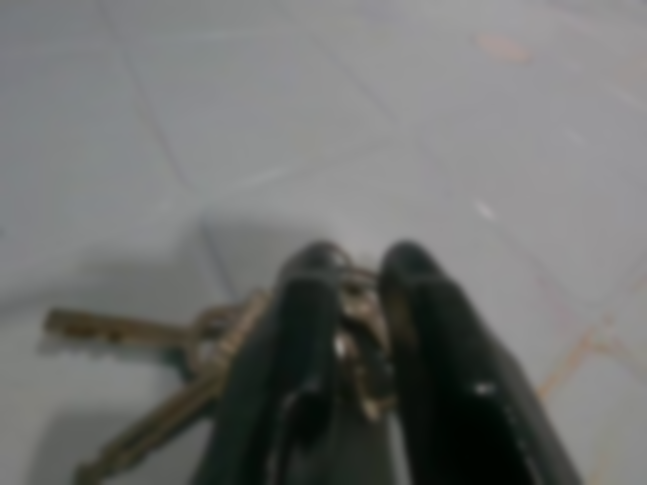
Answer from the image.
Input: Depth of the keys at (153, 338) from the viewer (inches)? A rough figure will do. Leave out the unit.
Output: 4
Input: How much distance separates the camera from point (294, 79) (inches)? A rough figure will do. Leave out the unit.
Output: 8
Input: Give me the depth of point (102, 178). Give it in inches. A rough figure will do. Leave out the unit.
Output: 5
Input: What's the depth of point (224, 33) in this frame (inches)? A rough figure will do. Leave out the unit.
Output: 9
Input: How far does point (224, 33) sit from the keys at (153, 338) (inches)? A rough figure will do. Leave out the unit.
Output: 7
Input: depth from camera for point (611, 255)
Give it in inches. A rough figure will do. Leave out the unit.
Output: 6
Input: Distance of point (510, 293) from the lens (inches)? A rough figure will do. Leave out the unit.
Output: 6
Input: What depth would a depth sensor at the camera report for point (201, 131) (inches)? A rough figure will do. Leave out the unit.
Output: 6
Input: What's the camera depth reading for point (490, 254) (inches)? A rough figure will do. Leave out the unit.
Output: 6
